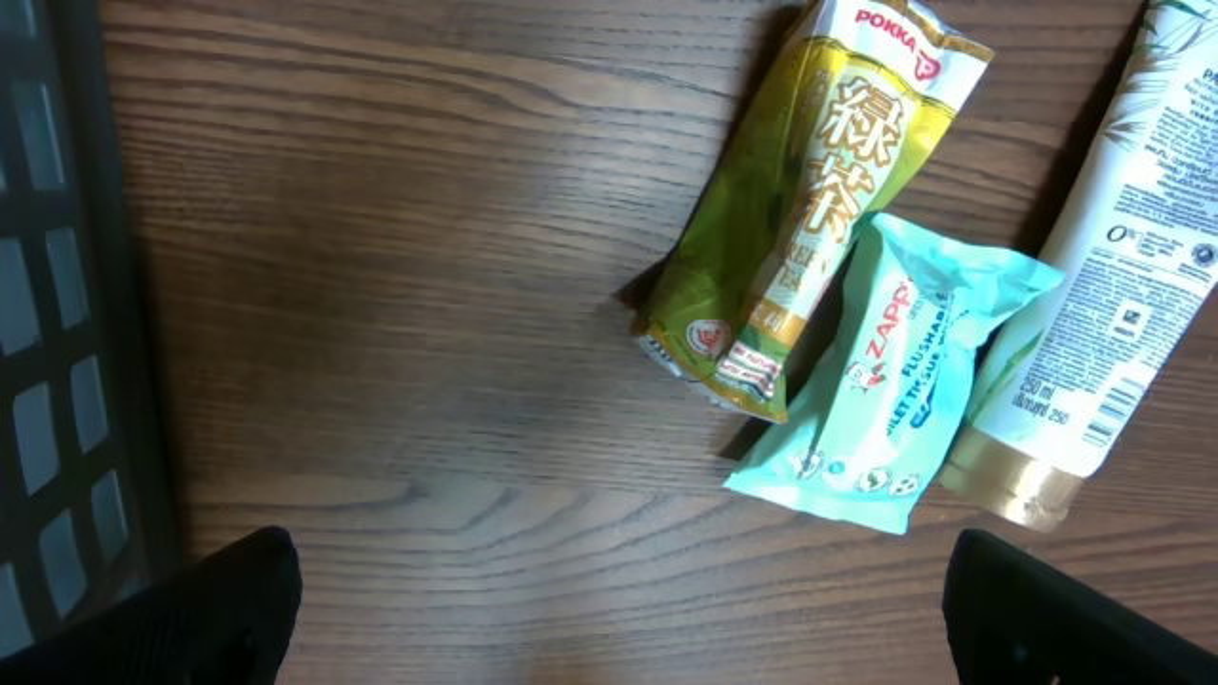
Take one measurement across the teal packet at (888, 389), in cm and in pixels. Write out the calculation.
Actual size ≈ 11.7 cm
Edges: (820, 517), (967, 243)
Size in the image = √((967 - 820)² + (517 - 243)²) = 311 px
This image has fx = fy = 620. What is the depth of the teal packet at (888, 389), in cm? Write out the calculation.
Distance from the camera = focal length × actual size / size in the image = 620 × 11.7 / 311 = 23.3 cm
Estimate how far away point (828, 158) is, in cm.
17.2
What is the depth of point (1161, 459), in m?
0.283
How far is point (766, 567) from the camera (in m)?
0.278
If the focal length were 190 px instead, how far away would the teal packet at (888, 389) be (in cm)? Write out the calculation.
Distance from the camera = focal length × actual size / size in the image = 190 × 11.7 / 311 = 7.1 cm
